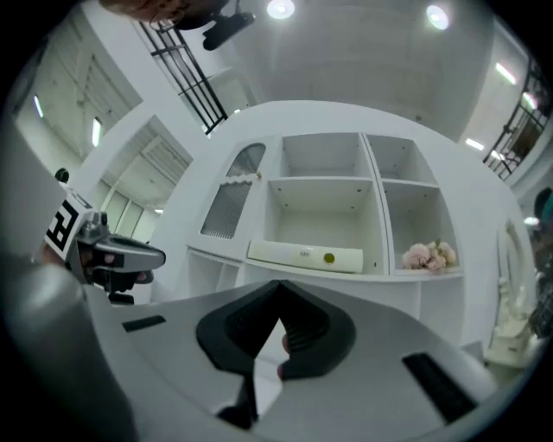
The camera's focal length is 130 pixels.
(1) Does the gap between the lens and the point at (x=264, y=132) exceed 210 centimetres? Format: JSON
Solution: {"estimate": false}
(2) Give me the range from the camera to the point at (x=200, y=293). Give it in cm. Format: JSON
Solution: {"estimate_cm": 49.7}
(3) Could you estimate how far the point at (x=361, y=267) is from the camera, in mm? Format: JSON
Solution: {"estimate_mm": 281}
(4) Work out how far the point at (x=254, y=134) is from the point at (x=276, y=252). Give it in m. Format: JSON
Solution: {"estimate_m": 1.339}
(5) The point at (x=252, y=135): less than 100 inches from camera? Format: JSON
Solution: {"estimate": true}
